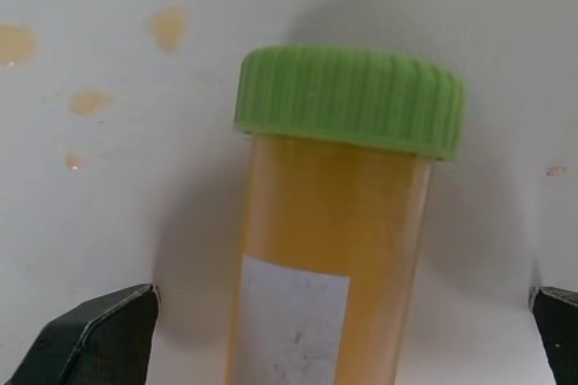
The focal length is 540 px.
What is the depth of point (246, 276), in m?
0.089
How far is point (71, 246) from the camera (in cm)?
11.3
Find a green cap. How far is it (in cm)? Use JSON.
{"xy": [361, 97], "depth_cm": 7.4}
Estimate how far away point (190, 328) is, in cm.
11.2
